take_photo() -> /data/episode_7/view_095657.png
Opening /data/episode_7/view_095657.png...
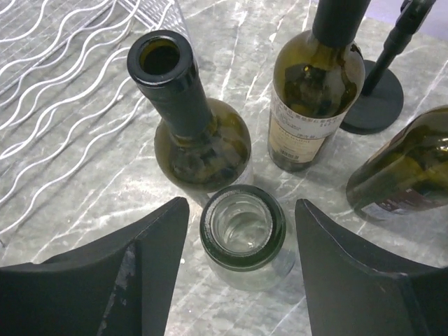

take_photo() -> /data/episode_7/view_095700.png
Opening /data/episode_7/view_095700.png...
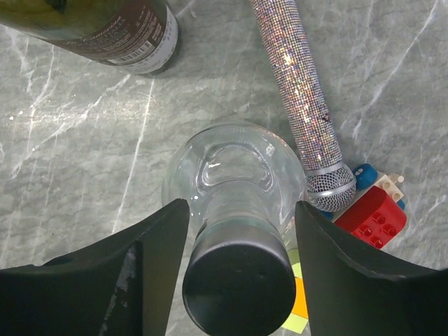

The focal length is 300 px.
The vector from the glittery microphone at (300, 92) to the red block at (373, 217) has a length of 5 inches.
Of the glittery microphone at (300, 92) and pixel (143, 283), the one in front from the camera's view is pixel (143, 283).
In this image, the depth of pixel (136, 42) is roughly 8 inches.
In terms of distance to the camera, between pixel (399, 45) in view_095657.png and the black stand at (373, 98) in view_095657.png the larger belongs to the black stand at (373, 98) in view_095657.png.
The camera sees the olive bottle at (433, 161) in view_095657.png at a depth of 8 inches.
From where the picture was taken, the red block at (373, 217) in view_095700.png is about 10 inches away.
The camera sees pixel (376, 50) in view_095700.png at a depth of 12 inches.
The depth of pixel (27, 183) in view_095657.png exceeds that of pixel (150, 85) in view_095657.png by 12 inches.
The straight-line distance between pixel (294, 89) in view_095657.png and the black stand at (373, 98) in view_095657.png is 9 inches.
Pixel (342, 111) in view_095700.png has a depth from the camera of 12 inches.
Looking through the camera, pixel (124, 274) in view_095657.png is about 3 inches away.
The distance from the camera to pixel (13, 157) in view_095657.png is 18 inches.
